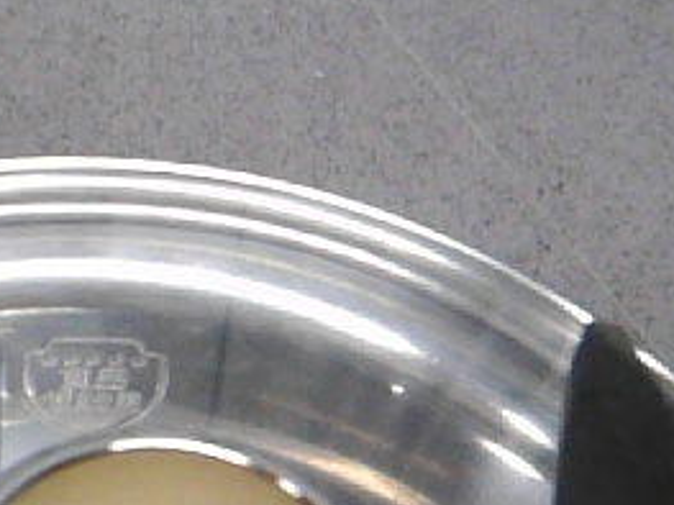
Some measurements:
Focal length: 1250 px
Prompt: Say which is more distant from the camera: the point at column 521, row 8 or the point at column 180, row 470. Return JSON.
Response: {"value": "point at column 521, row 8"}

Prompt: What's the spatial distance between the point at column 226, row 344 and the point at column 180, row 470 in millimetres? Return JSON.
Response: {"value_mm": 112}

Prompt: From the camera's viewpoint, is the point at column 503, row 121 closer in than the point at column 49, row 357? Return JSON.
Response: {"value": false}

Prompt: I wonder if the point at column 626, row 62 is further away from the camera than the point at column 226, row 344. Return JSON.
Response: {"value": true}

Prompt: From this vantage point, how far off is the point at column 370, row 357 in millimetres? Return JSON.
Response: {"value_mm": 229}

Prompt: Please estimate how far the point at column 626, row 62 lies from the point at column 503, row 121. Give it in millimetres. Return JSON.
Response: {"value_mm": 78}

Prompt: What's the length of the vector from the point at column 49, row 357 to the point at column 370, row 357 in millimetres? Return JSON.
Response: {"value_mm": 59}

